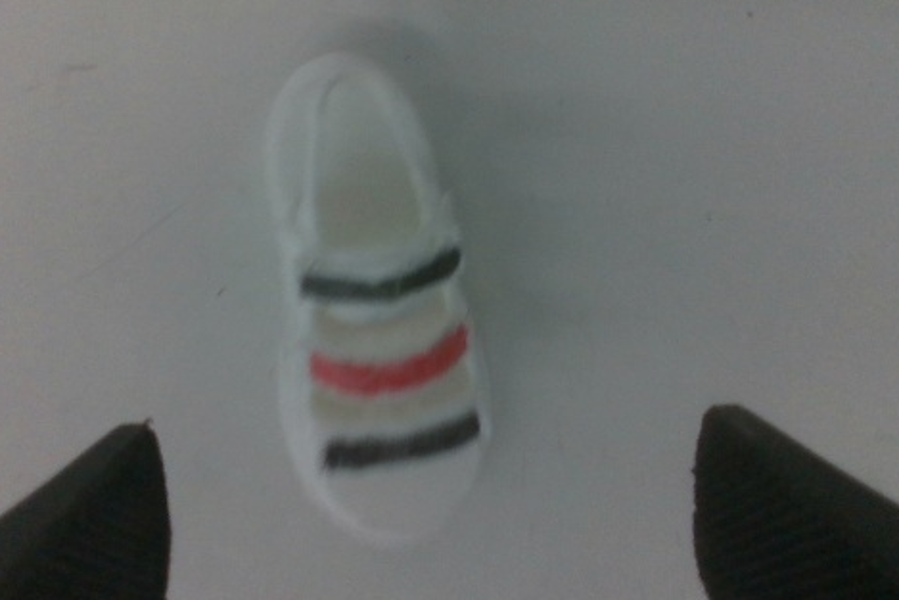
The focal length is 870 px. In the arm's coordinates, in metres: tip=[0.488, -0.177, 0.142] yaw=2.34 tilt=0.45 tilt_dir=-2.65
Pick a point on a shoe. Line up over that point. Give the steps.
Shoe: at (374, 370)
Where the gripper would land: (372, 383)
Offset right in the image ≈ 0.001 m
Offset up in the image ≈ 0.004 m
Image right, in the arm's axes = (cos(yaw), sin(yaw)) = (cos(2.34), sin(2.34)) = (-0.696, 0.718)
Image up, in the arm's axes = (-sin(yaw), cos(yaw)) = (-0.718, -0.696)
Move = offset right × image right + offset up × image up = 0.001 × (-0.696, 0.718) + 0.004 × (-0.718, -0.696) = (-0.004, -0.002) m
New position = tip + move = (0.488, -0.177) + (-0.004, -0.002) = (0.484, -0.179) m
Distance to move = √((-0.004)² + (-0.002)²) = 0.004 m
Lined up already (within 0.02 m)? 0.004 < 0.02, so yes
